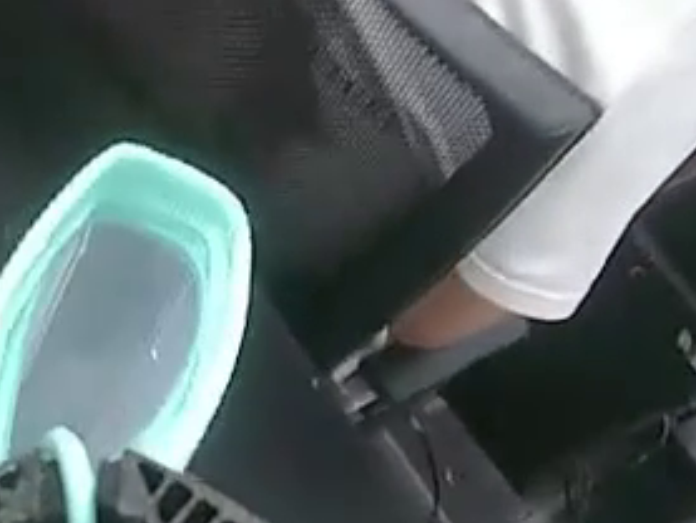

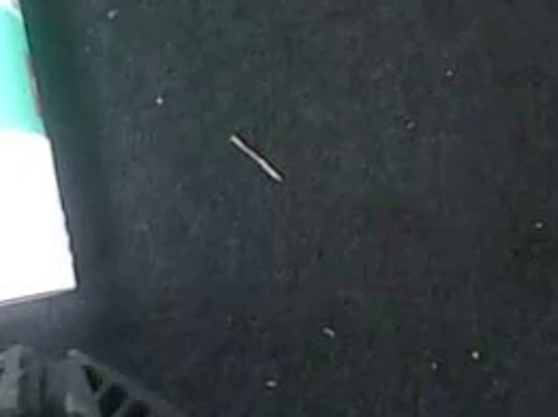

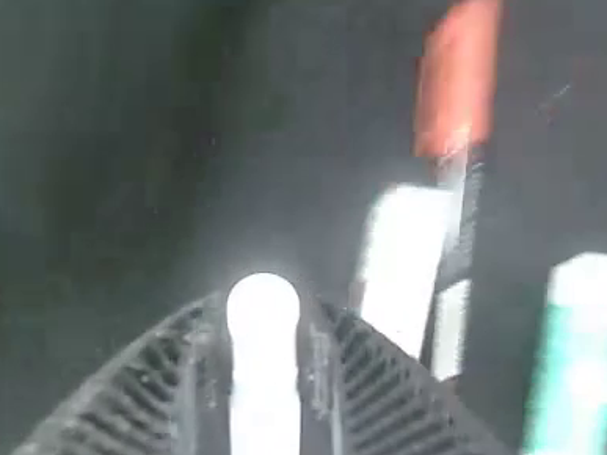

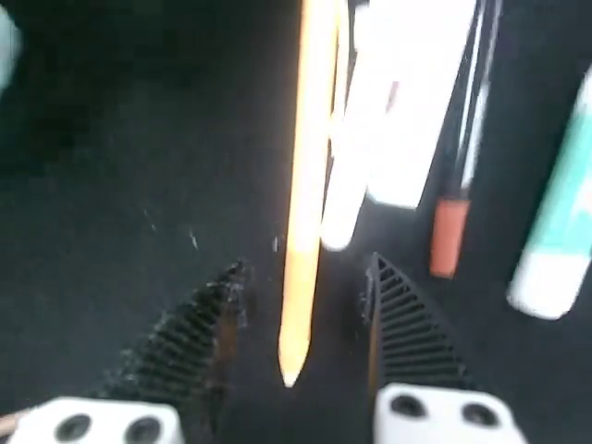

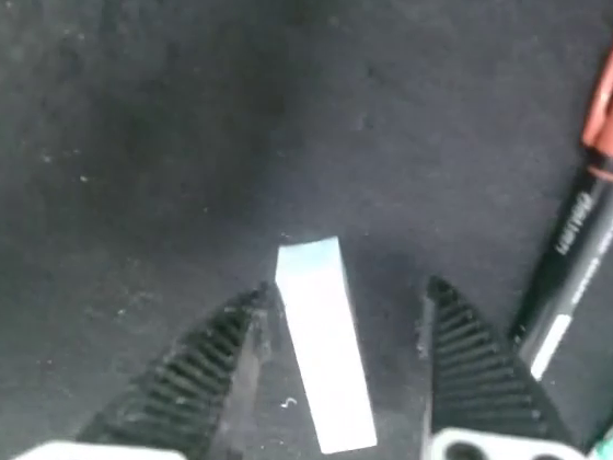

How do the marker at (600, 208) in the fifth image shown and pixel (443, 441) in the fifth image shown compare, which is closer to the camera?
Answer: Pixel (443, 441) in the fifth image shown.
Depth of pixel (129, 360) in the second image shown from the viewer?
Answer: 13.7 centimeters.
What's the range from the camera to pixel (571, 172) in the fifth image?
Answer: 11.4 centimeters.
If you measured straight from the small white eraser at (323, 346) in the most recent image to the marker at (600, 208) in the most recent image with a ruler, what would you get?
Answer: 6.9 centimeters.
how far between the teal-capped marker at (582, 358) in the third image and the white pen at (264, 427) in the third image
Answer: 13.5 centimeters.
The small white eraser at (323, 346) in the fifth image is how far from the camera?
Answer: 12.1 centimeters.
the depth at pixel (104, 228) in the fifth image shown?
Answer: 12.6 centimeters.
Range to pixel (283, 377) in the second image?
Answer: 13.9 centimeters.
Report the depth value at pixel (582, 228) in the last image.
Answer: 10.9 centimeters.
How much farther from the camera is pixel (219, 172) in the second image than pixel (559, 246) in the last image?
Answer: 2.8 centimeters.
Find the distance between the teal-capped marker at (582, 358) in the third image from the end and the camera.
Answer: 22.9 centimeters.
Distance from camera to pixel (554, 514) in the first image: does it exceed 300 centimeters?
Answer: No.
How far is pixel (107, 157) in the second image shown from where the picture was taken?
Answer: 14.0 centimeters.
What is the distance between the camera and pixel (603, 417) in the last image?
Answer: 14.9 centimeters.
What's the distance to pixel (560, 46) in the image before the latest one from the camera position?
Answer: 14.2 centimeters.
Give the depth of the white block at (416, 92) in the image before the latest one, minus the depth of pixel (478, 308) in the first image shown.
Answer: -65.5 centimeters.
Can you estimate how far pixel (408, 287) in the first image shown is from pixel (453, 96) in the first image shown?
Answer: 13.8 centimeters.
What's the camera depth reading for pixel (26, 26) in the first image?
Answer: 58.5 centimeters.
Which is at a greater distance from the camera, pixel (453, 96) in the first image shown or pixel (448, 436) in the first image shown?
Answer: Pixel (448, 436) in the first image shown.
